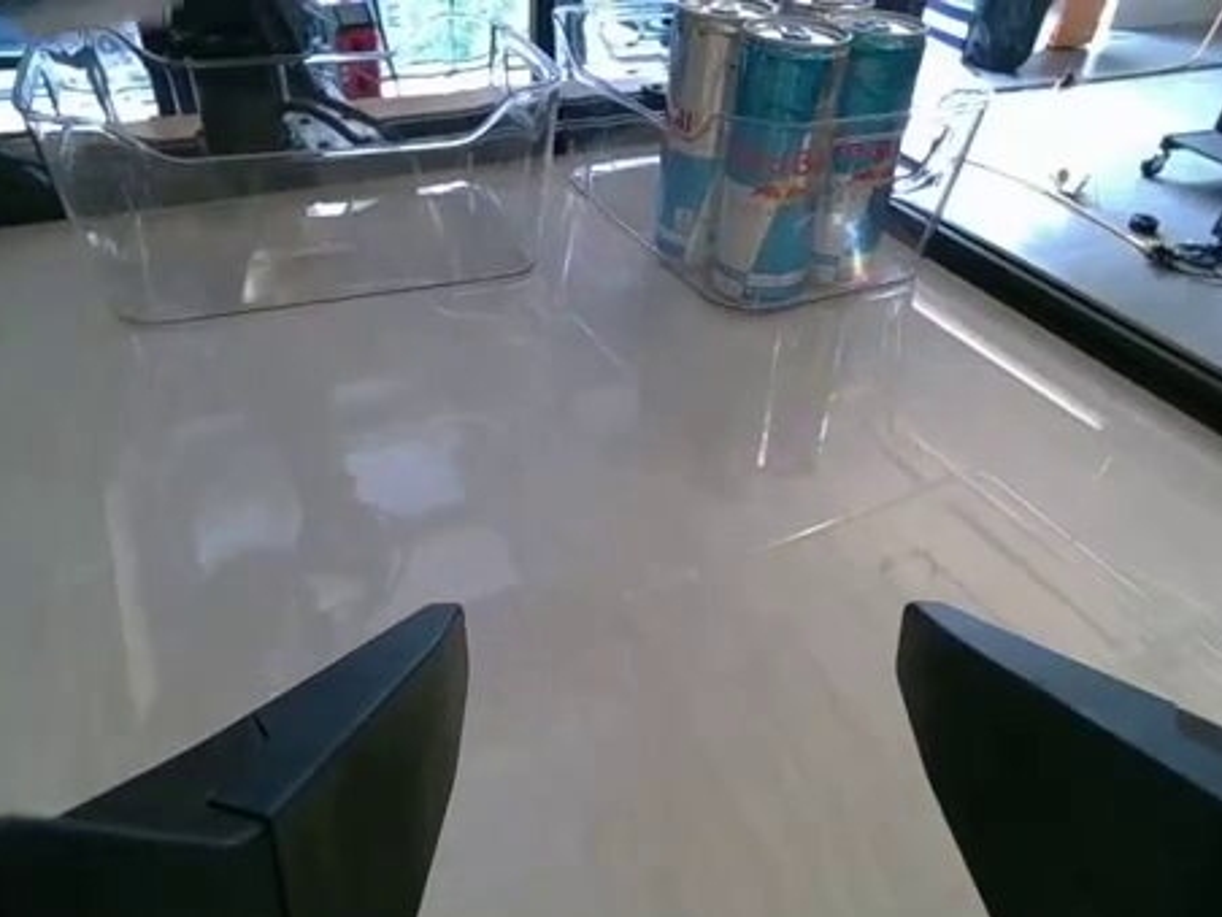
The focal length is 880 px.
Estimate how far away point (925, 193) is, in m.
0.534
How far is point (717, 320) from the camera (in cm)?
48.6
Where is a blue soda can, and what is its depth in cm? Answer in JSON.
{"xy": [796, 50], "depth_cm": 40.6}
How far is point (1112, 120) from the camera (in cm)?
394.8
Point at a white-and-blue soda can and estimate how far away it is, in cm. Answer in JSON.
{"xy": [706, 131], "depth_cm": 46.4}
